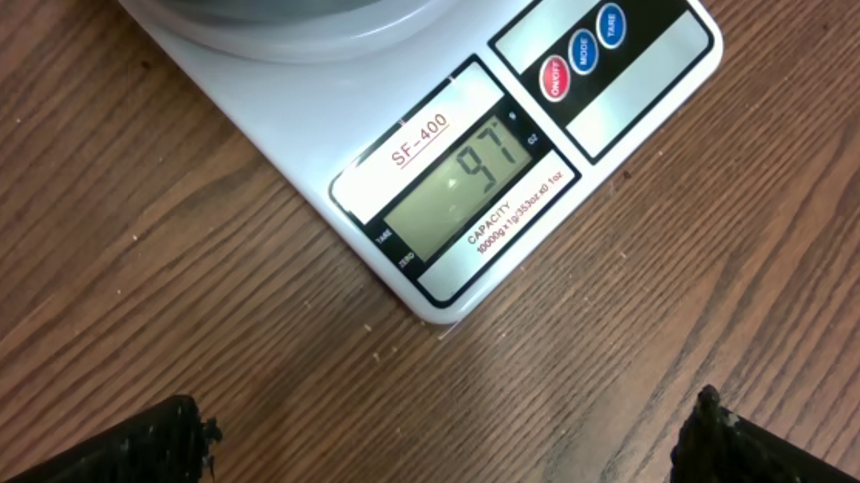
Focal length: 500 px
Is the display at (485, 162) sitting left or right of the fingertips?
right
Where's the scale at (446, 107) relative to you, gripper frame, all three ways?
left 0.001 m, up 0.041 m, forward 0.099 m
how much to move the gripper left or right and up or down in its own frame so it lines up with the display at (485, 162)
right 0.012 m, up 0.024 m
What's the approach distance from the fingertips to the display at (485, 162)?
0.093 m
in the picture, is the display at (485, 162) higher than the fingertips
yes
